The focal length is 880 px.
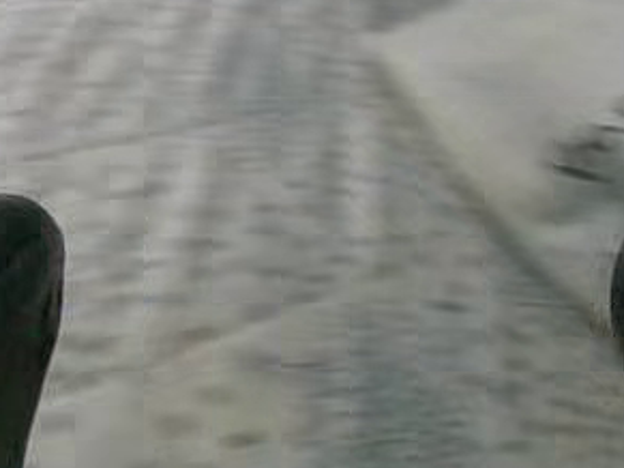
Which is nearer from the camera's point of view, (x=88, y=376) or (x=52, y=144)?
(x=88, y=376)

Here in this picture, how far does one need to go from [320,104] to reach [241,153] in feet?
0.220

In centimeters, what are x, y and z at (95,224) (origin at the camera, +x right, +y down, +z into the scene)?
(-8.0, -0.4, 32.2)

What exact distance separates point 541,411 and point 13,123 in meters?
0.234

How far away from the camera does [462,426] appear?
317 mm

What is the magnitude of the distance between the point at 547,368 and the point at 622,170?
8.4cm

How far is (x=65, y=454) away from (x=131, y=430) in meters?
0.021

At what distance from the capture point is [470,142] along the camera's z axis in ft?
1.342

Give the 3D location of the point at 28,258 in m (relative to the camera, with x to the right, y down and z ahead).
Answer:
(-0.029, 0.002, 0.088)

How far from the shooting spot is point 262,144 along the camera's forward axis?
39.0 centimetres

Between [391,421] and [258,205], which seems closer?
[391,421]

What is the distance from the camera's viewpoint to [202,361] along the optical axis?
0.972 feet

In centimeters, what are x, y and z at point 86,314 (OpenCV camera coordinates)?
(-7.6, 2.7, 29.3)

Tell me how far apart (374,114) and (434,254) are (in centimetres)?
9.3

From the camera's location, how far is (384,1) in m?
0.534

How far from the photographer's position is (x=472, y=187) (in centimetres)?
40.8

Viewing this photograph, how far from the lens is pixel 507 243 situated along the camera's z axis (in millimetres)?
403

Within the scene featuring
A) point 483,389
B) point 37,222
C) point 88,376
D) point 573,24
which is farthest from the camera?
point 573,24

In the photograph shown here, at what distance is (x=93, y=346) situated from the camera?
285 mm

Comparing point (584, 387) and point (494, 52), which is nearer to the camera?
point (584, 387)

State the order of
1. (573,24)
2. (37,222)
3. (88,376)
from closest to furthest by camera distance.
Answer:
(37,222) < (88,376) < (573,24)

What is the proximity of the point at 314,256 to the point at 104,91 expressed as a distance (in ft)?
0.392

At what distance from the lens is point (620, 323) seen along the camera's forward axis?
10.6 cm
